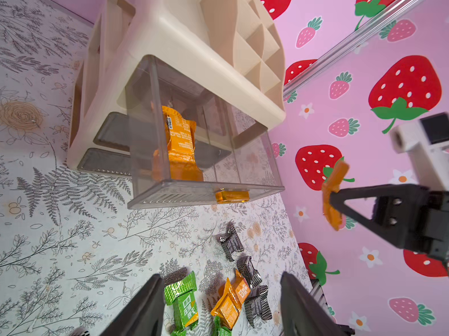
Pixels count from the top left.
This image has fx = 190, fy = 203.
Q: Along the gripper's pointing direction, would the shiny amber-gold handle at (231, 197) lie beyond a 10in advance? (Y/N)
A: N
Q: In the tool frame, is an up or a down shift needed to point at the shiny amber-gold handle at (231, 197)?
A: down
